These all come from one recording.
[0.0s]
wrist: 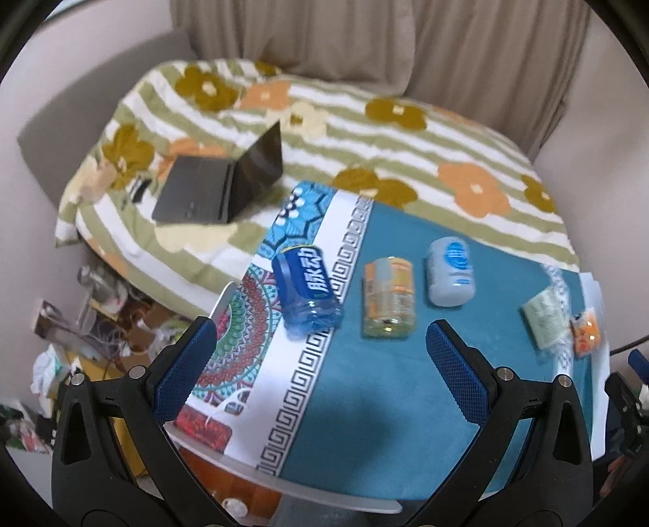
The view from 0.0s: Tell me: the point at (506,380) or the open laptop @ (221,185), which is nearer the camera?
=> I'd say the point at (506,380).
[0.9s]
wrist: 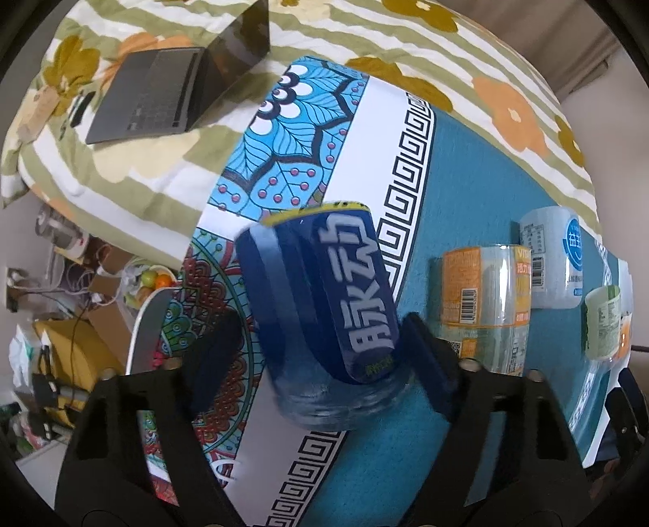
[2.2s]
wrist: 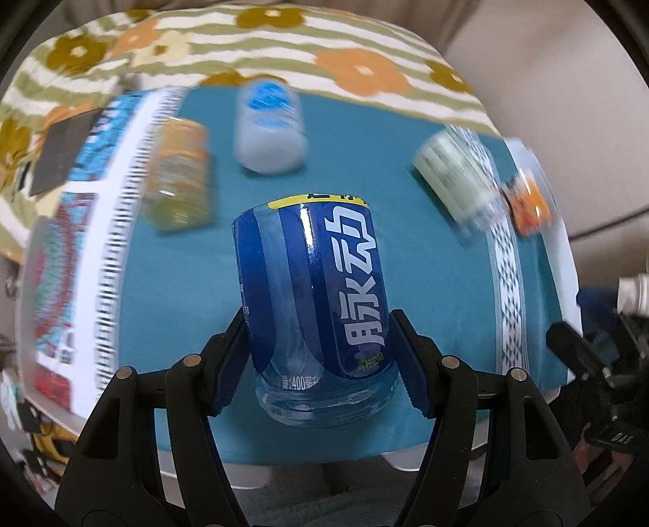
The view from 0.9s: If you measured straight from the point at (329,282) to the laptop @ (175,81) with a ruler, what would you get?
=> ~0.532 metres
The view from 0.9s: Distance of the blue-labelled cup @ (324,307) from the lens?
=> I'd estimate 0.082 metres.
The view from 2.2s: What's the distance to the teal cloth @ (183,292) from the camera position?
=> It's about 0.180 metres away.
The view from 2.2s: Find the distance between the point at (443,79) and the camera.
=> It's roughly 0.682 metres from the lens.
